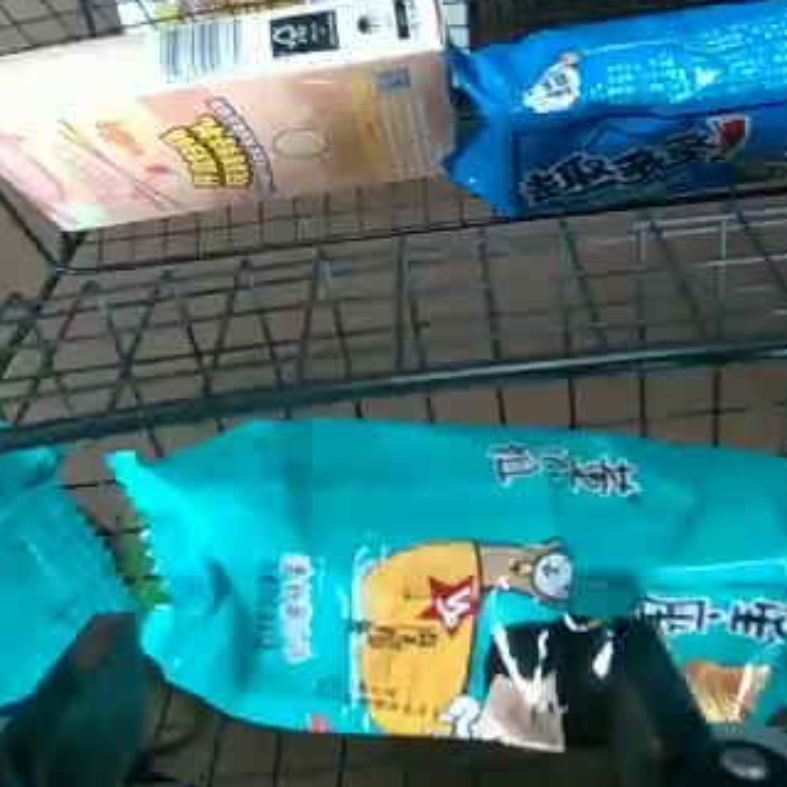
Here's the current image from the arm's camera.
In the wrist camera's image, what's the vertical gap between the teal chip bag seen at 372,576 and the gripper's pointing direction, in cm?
up: 1.5 cm
